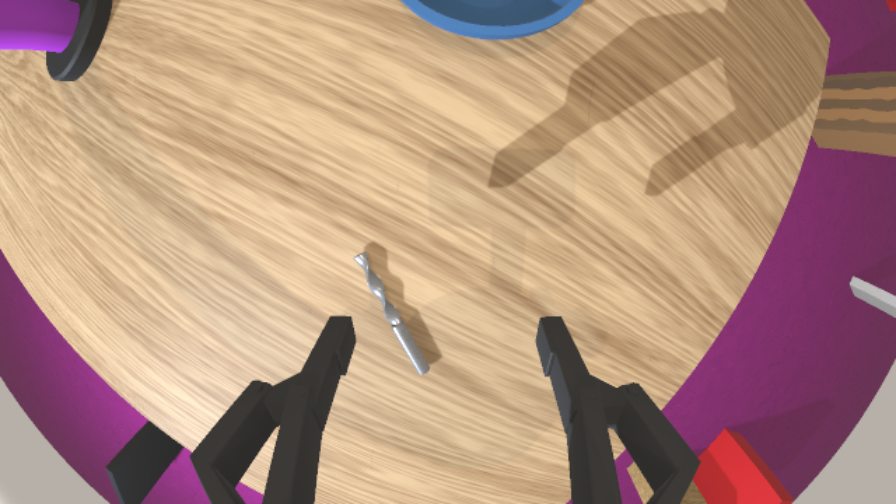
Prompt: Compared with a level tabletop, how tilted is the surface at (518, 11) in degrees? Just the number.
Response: 34

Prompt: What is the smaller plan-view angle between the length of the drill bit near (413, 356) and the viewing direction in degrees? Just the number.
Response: 28

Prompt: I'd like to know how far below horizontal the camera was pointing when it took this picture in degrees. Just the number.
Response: 75

